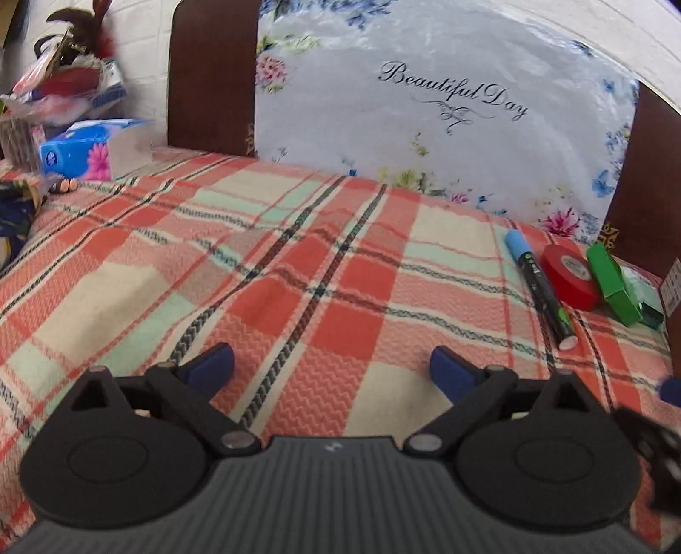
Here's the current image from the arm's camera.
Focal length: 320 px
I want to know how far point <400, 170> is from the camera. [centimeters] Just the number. 34.3
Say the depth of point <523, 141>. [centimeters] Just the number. 27.8
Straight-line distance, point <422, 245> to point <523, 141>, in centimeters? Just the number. 19.3
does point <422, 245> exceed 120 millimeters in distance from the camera yes
